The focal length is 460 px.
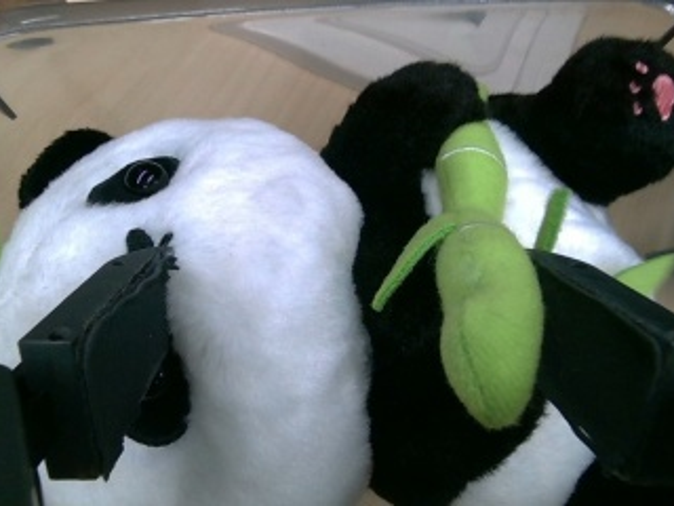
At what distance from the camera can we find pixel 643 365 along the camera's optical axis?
0.069 m

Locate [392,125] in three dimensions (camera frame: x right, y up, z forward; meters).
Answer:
(0.017, 0.040, 0.144)

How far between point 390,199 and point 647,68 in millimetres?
78

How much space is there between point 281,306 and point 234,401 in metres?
0.022

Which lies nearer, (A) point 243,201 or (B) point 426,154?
(A) point 243,201

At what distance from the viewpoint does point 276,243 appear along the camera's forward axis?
0.098 m

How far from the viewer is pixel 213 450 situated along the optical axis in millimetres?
96

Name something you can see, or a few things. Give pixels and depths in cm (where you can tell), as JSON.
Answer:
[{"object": "panda", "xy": [276, 264], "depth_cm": 9.8}, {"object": "green stalk", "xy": [487, 306]}]

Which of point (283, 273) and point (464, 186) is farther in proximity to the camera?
point (464, 186)

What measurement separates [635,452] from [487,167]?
0.078 metres

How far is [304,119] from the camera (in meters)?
0.268

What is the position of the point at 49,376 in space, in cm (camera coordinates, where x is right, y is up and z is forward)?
(-4.0, -1.7, 6.1)

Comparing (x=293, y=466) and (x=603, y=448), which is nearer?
(x=603, y=448)

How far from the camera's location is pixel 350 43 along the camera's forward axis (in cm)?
29.0

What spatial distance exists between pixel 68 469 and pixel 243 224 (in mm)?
55

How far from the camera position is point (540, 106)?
0.485ft

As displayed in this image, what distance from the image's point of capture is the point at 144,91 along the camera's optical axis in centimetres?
26.3

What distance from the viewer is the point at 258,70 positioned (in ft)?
0.908
